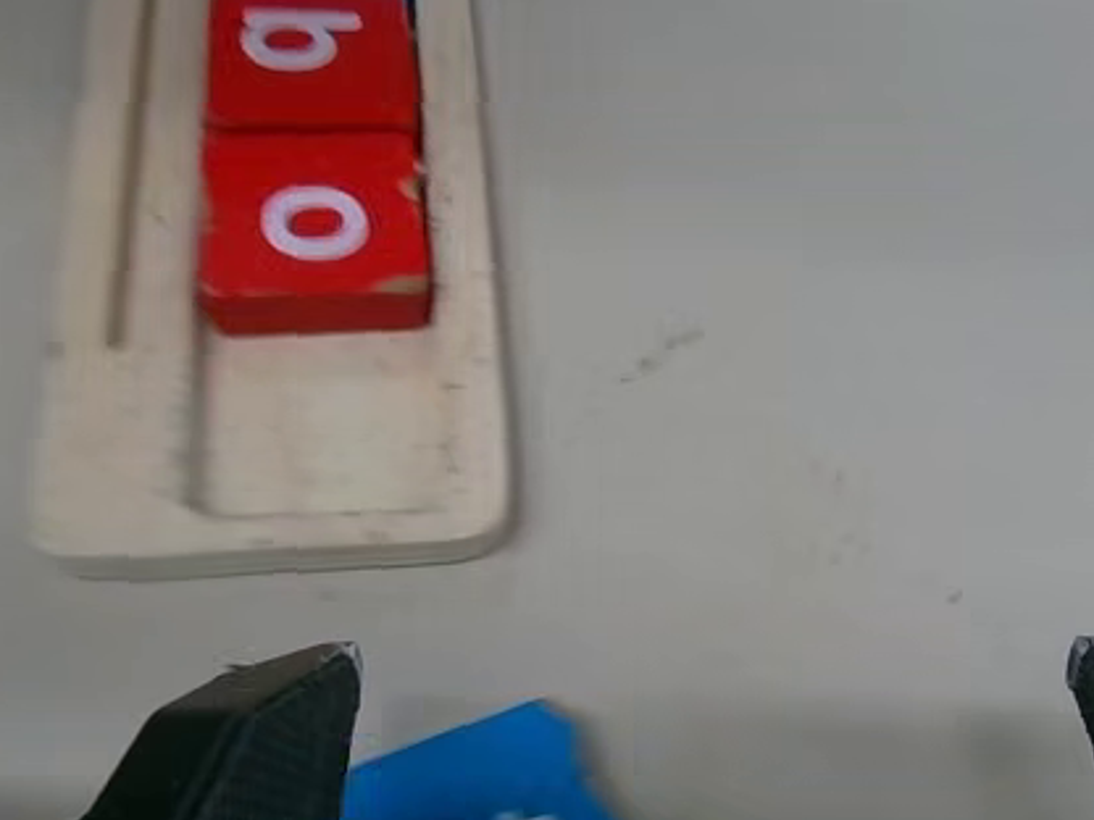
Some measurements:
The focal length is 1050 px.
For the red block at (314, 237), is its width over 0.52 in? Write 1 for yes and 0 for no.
1
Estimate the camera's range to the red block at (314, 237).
5.7 in
